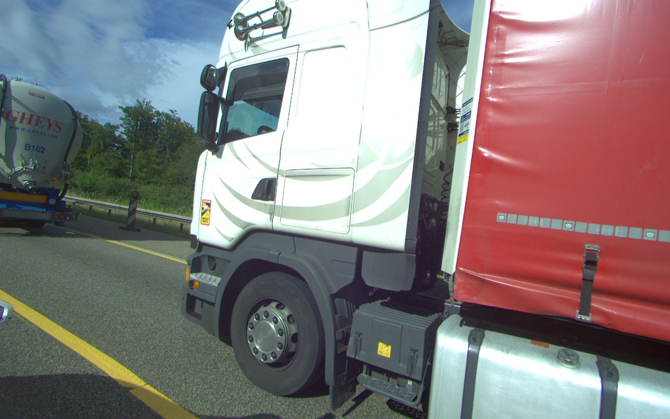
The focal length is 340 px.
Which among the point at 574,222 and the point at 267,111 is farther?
the point at 267,111

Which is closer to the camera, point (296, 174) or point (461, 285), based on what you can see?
point (296, 174)

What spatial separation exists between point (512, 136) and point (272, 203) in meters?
1.85

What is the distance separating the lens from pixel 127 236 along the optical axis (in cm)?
1130

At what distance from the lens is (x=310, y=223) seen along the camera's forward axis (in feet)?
8.93

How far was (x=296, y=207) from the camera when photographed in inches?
110

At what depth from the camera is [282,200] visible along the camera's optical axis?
2.83m

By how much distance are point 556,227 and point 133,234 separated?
13.4 metres

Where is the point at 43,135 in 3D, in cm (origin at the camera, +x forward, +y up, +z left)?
(861, 201, 733)

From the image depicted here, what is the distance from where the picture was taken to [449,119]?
2.16m

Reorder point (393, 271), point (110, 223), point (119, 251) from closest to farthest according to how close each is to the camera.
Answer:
point (393, 271) < point (119, 251) < point (110, 223)

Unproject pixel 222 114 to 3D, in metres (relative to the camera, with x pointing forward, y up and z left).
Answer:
(3.12, 0.91, 1.04)

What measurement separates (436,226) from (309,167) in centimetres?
111

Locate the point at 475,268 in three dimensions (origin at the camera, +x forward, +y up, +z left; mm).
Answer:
(2051, -282, -828)

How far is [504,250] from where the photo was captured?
77.4 inches

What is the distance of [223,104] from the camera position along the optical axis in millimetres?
3183

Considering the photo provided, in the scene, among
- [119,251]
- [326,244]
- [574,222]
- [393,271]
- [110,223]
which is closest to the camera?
[574,222]

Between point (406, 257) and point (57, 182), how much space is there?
10710 millimetres

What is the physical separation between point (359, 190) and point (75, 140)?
32.9ft

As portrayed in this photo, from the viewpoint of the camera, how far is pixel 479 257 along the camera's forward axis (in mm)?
2067

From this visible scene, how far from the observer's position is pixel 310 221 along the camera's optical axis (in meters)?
2.71

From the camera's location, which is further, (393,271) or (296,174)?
(393,271)

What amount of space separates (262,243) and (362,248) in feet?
3.16
